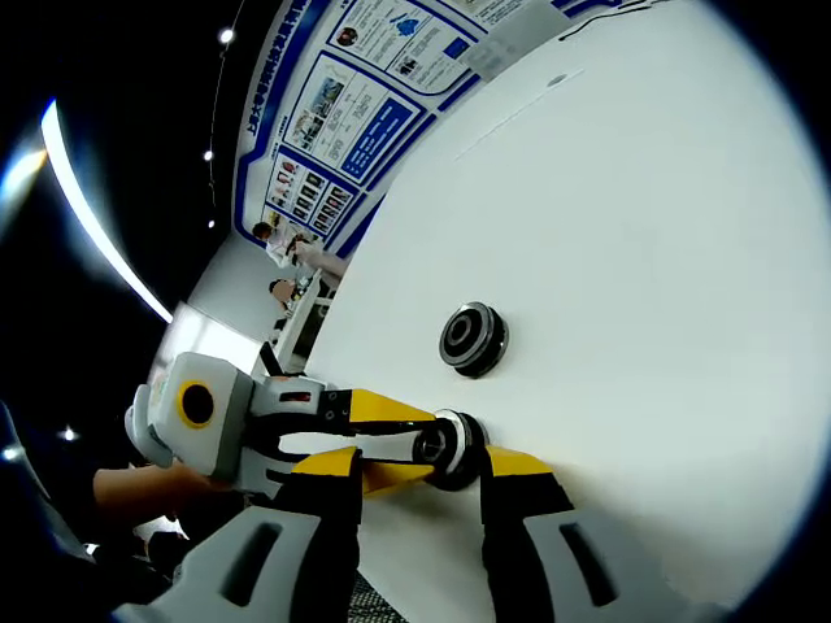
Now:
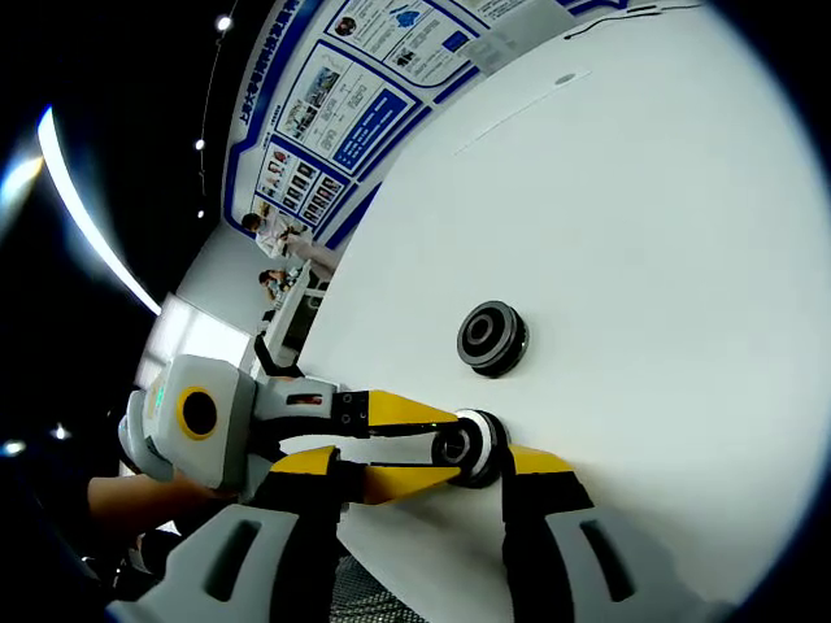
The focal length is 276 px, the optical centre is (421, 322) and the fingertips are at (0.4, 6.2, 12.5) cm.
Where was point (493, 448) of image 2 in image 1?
[467, 448]
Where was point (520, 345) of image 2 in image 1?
[498, 345]
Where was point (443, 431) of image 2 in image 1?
[424, 431]
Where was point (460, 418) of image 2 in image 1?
[438, 418]
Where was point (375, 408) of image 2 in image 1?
[357, 405]
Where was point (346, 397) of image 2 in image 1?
[331, 395]
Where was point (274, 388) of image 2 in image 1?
[270, 386]
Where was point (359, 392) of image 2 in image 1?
[344, 391]
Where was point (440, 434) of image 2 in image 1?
[421, 433]
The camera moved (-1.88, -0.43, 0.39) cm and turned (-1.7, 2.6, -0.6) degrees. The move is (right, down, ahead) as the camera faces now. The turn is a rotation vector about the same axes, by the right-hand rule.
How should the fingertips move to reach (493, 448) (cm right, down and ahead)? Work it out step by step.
Same point in image 1: (467, 448)
Lens distortion: too large to triangulate
Depth by eye ≈ 11.8 cm
Right of the camera ≈ 3.4 cm
Down from the camera ≈ 6.0 cm
Offset = (right, down, depth) - fingertips = (3.4, 6.0, 11.8) - (0.4, 6.2, 12.5) = (3.0, -0.2, -0.7) cm
Would the fingertips close on that exact spot? maybe
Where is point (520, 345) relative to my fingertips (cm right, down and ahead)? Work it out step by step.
Same point in image 1: (498, 345)
Lens distortion: small
Without the rotation = (498, 345) rotated by (1.7, -2.6, 0.6) degrees = (484, 337)
Disparity in x = 484 - 520 = -36 px
Pixels from centre = 484 - 421 = 63 px
Depth = (focal length × move right - pixels from centre × move ahead) / disparity = (276 × (-1.88) - 63 × 0.39) / (-36) = (-518.88 - 24.57) / (-36) = -543.45 / (-36) = 15.1 cm
Right of the camera ≈ 5.7 cm
Down from the camera ≈ 1.3 cm
Offset = (right, down, depth) - fingertips = (5.7, 1.3, 15.1) - (0.4, 6.2, 12.5) = (5.3, -4.9, 2.6) cm
Would the fingertips close on that exact spot? no
